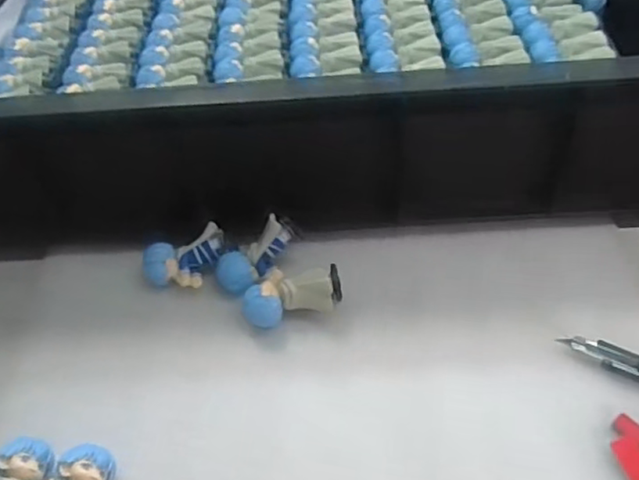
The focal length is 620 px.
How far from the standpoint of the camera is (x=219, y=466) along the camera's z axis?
332mm

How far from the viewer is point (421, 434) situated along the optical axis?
339 mm

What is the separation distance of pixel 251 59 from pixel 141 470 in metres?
0.328

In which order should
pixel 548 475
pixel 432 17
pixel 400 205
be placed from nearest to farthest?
pixel 548 475, pixel 400 205, pixel 432 17

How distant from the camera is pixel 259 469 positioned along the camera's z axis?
32.9 cm

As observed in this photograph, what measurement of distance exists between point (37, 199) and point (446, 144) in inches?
10.79

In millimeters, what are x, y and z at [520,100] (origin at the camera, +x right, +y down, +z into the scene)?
(114, -78, 351)

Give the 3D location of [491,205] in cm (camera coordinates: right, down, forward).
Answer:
(11.7, -2.3, 42.1)

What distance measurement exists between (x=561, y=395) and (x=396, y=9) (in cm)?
36.1

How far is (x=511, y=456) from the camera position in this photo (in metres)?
0.324

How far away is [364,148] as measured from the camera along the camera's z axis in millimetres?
398

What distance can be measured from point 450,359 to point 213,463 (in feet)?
0.491

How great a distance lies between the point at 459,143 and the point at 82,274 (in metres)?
0.270

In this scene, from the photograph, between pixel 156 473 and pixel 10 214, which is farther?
pixel 10 214

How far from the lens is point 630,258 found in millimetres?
411

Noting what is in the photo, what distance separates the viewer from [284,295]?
38.3 centimetres

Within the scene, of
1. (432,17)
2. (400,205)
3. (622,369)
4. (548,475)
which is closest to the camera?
(548,475)

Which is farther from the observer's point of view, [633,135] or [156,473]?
[633,135]

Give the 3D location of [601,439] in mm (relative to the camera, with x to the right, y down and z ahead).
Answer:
(150, 106, 323)

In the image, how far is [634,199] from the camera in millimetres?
415

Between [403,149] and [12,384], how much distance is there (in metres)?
0.282

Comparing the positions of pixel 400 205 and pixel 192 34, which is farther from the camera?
pixel 192 34

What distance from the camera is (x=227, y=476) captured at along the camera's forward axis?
0.328 m
